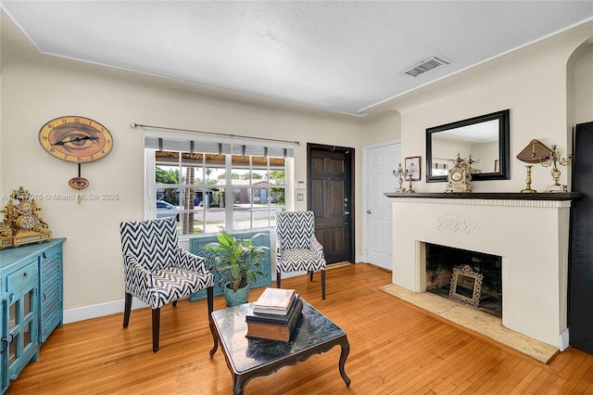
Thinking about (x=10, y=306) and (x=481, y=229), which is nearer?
(x=10, y=306)

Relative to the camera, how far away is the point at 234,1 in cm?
157

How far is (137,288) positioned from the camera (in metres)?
2.15

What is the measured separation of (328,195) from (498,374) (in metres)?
2.89

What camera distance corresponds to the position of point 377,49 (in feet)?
6.93

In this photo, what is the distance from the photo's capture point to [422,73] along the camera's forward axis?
2.51m

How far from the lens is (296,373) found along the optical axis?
1.77 meters

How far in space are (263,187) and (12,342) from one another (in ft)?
8.75

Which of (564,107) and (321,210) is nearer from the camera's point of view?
(564,107)

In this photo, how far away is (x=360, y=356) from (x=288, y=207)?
2.27m

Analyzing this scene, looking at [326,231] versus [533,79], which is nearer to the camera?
[533,79]

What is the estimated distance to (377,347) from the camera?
2.06 meters

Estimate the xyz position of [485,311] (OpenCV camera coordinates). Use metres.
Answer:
(1.95, 1.17, 2.60)

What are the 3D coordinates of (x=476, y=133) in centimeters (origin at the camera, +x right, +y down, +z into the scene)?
(189, -67, 264)

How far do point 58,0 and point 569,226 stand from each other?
4.06 metres

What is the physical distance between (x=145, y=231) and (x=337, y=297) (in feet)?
7.39

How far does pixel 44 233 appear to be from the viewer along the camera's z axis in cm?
224

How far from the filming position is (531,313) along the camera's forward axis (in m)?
2.15

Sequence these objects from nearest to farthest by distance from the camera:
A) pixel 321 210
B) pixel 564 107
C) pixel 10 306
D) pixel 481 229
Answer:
pixel 10 306
pixel 564 107
pixel 481 229
pixel 321 210

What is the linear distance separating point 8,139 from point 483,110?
4.54 metres

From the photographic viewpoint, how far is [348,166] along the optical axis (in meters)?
4.39

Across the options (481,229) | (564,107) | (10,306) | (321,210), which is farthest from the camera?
(321,210)

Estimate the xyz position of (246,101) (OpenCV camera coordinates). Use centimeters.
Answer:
(-65, -124, 326)
